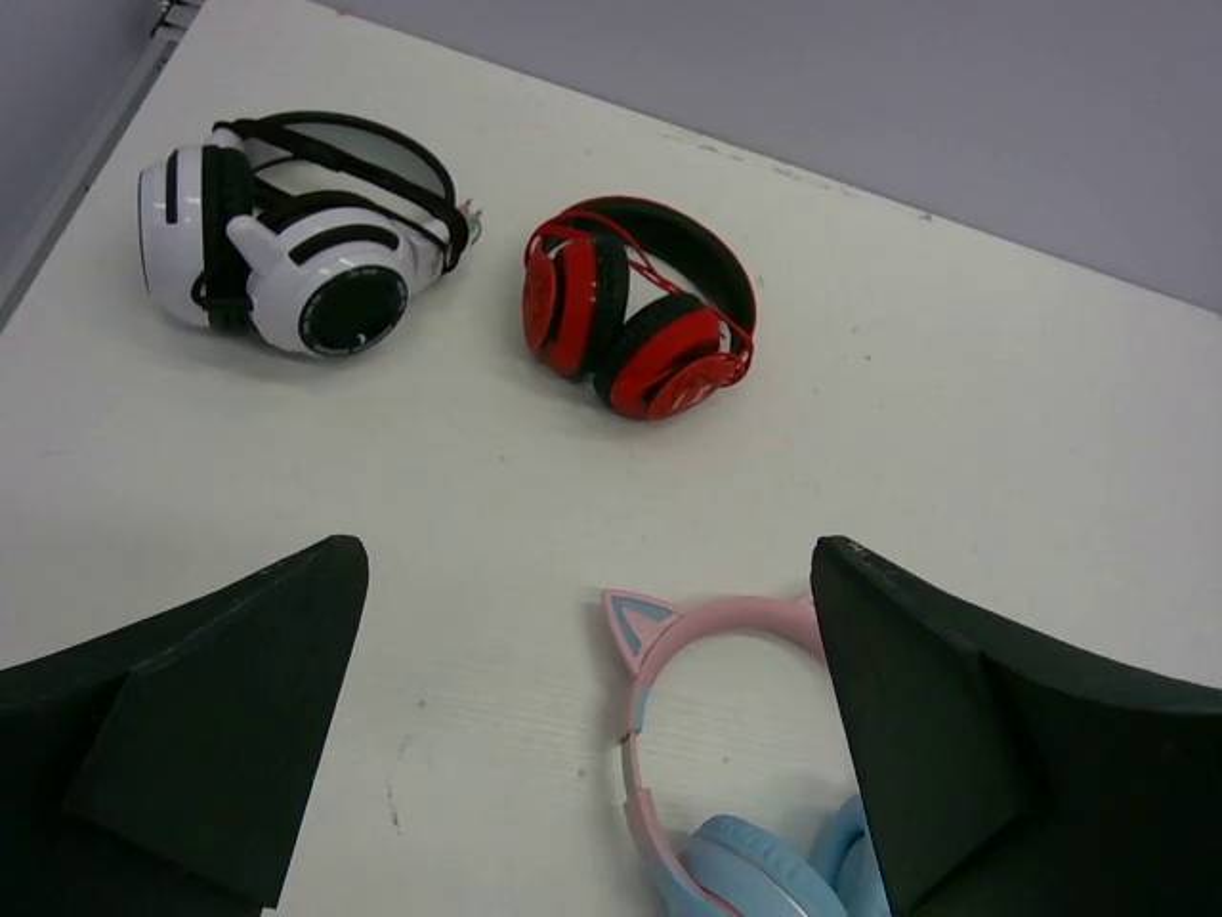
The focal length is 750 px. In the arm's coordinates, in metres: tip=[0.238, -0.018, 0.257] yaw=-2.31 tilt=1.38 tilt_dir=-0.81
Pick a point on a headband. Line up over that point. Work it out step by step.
Headband: pixel (718, 616)
Spot straight below the gripper: (446, 737)
Gap right in the picture: about 0.152 m
Gap up in the picture: about 0.072 m
Picture right, in the arm's axes = (cos(yaw), sin(yaw)) = (cos(-2.31), sin(-2.31)) = (-0.674, -0.739)
Picture up, in the arm's axes = (-sin(yaw), cos(yaw)) = (0.739, -0.674)
Move = gap right * picture right + gap up * picture up = 0.152 * (-0.674, -0.739) + 0.072 * (0.739, -0.674) = (-0.049, -0.161) m
Goal = tip + move = (0.238, -0.018) + (-0.049, -0.161) = (0.189, -0.179) m
Distance to move = sqrt((-0.049)^2 + (-0.161)^2) = 0.168 m
Lined up already (within 0.02 m)? 0.168 >= 0.02, so no
